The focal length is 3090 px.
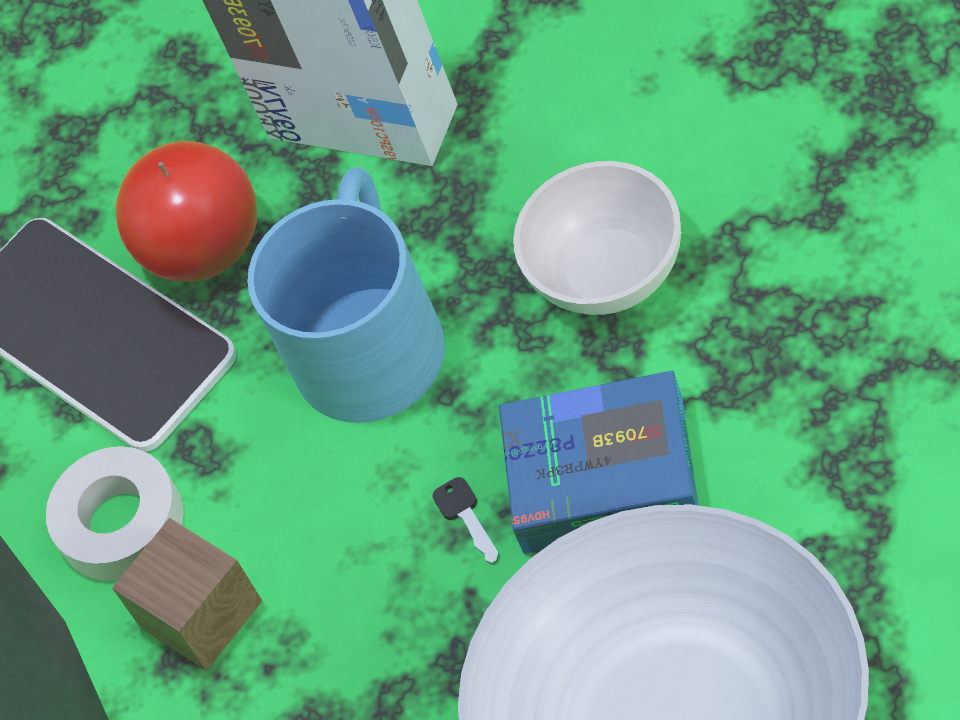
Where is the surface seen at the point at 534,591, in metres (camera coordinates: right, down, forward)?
(0.025, 0.106, 1.414)

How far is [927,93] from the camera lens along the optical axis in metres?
1.546

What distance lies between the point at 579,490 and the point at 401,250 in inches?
5.62

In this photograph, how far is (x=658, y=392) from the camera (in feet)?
4.792

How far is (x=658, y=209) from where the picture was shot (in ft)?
4.994

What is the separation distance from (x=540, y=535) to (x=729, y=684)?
0.383 feet

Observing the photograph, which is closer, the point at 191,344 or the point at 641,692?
the point at 641,692

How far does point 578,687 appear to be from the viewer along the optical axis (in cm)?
141.5

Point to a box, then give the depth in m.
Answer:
[595,455], 1.451 m

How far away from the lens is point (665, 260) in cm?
148.7

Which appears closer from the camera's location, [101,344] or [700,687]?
[700,687]

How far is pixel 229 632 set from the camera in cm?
146.8

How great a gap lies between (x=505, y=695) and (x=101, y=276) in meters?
0.341

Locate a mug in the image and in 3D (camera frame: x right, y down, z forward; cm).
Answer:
(337, 288), at (-7.1, -3.6, 154.9)

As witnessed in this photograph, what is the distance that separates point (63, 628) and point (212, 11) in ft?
1.079

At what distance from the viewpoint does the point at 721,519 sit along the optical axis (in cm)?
140.3

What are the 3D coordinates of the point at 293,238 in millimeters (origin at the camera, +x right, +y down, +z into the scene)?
(-91, -59, 1502)

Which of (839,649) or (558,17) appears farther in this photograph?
(558,17)

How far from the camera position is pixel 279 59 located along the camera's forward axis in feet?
5.075
